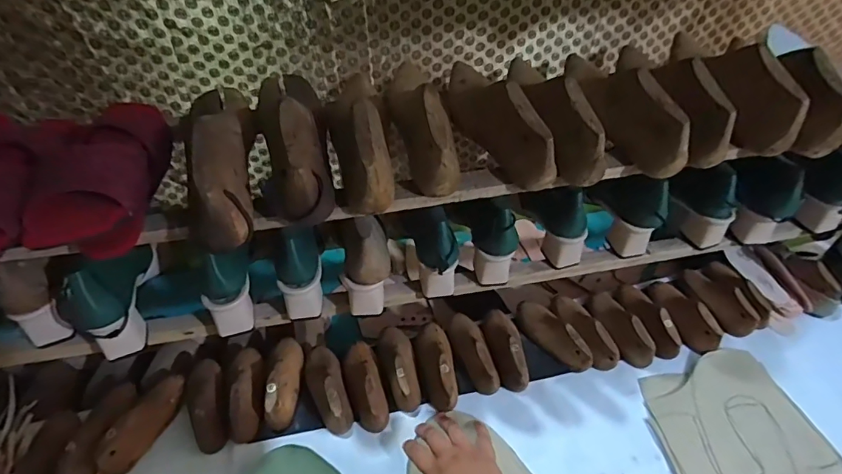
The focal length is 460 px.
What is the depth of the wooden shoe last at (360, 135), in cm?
54.2
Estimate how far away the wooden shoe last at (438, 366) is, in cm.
67.7
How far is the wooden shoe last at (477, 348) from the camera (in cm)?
69.5
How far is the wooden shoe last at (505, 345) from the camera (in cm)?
69.9
